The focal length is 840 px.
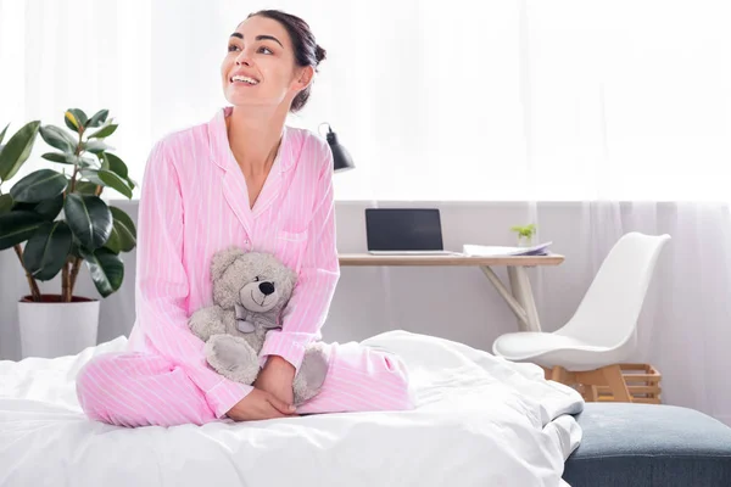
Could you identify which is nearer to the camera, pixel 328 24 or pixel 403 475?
pixel 403 475

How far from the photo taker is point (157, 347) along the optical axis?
57.0 inches

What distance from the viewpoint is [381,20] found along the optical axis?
363 cm

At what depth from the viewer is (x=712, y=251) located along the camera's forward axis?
11.6 ft

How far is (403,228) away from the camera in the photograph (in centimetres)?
335

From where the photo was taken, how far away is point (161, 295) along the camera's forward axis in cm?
147

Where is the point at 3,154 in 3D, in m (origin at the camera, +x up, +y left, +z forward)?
(0.32, 1.28, 2.99)

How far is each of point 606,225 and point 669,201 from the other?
0.29m

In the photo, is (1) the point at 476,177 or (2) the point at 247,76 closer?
(2) the point at 247,76

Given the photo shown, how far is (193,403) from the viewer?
134cm

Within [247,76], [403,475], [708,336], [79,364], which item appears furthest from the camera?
[708,336]

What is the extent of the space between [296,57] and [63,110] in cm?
228

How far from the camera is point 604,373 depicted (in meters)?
2.76

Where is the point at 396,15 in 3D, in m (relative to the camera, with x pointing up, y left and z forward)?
(0.99, -0.13, 3.64)

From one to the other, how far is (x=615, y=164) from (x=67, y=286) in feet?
7.49

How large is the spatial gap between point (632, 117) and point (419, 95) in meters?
0.92

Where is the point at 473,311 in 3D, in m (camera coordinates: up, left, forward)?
(-0.29, -0.47, 3.65)

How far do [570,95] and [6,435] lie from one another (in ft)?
9.57

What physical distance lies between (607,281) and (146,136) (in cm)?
198

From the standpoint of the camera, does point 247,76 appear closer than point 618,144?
Yes

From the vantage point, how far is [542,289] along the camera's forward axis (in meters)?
3.60

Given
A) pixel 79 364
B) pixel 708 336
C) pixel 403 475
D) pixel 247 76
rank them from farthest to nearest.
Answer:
pixel 708 336 > pixel 79 364 > pixel 247 76 > pixel 403 475

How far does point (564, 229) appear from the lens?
3.65m
